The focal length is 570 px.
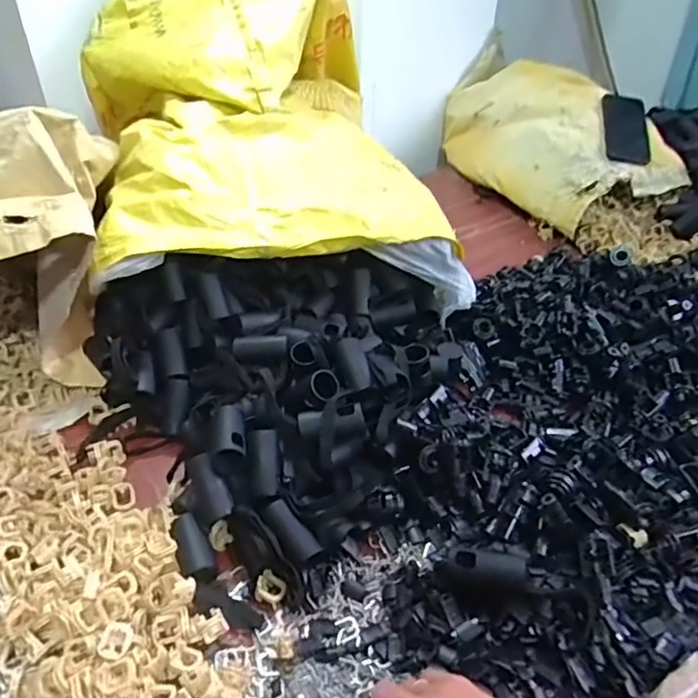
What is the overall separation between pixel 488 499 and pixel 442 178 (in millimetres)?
911

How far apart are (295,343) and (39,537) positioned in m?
0.301

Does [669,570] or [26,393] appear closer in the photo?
[669,570]

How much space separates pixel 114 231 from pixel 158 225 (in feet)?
0.161

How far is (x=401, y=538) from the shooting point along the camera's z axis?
0.532 m

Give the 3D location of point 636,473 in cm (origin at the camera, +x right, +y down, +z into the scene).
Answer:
(27.9, 12.1, 55.4)

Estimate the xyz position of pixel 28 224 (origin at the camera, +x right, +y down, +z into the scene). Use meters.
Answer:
(-0.288, -0.112, 0.505)

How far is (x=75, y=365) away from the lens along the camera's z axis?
26.22 inches

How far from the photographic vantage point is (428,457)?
0.544 m

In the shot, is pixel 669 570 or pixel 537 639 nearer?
pixel 537 639

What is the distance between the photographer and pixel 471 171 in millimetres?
1201

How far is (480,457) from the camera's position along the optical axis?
571mm

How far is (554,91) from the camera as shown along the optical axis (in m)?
1.186

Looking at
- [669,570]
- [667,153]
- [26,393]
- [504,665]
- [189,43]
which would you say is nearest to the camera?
[504,665]

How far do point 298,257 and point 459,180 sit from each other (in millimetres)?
689

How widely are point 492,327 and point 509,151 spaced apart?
572 millimetres

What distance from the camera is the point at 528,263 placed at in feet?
3.009

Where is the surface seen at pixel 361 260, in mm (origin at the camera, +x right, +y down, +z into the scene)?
(16, -114, 734)

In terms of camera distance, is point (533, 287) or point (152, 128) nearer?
point (152, 128)

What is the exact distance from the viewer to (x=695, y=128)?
1085mm

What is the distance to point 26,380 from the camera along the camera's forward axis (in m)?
0.658

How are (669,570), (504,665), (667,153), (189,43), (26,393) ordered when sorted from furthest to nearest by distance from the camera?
(667,153) → (189,43) → (26,393) → (669,570) → (504,665)

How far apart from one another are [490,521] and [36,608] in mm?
392
